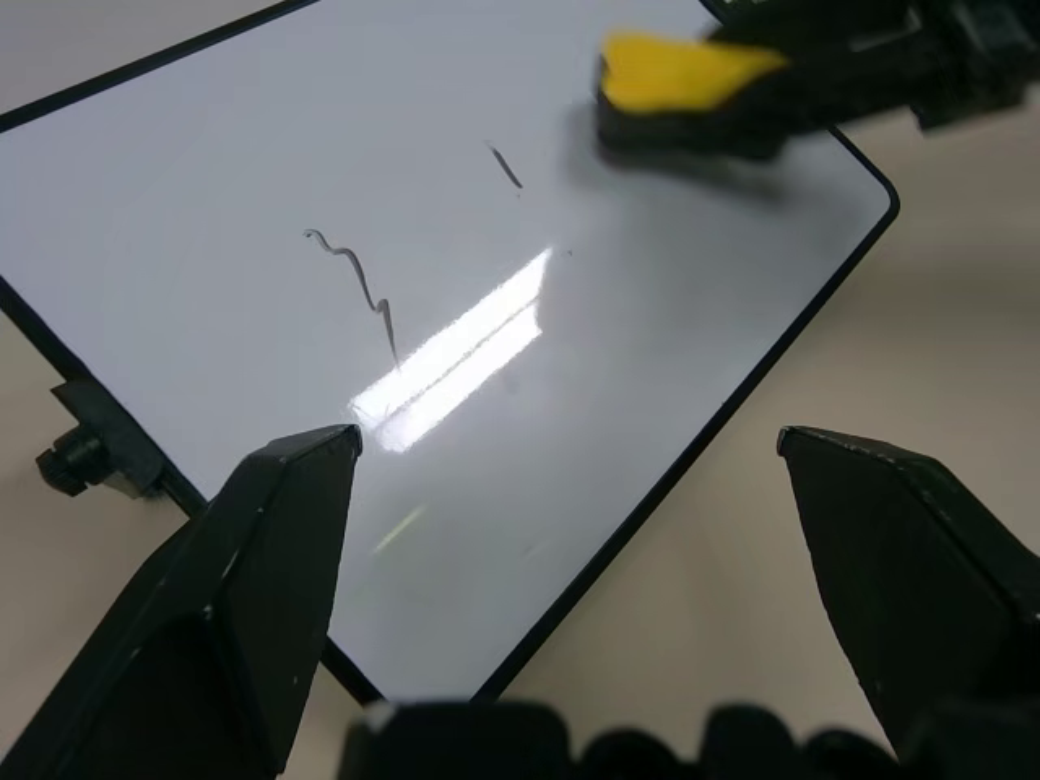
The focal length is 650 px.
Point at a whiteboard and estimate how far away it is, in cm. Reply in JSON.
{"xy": [587, 304], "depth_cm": 20.5}
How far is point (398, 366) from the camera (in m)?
0.180
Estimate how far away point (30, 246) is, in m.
0.161
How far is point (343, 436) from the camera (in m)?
0.097
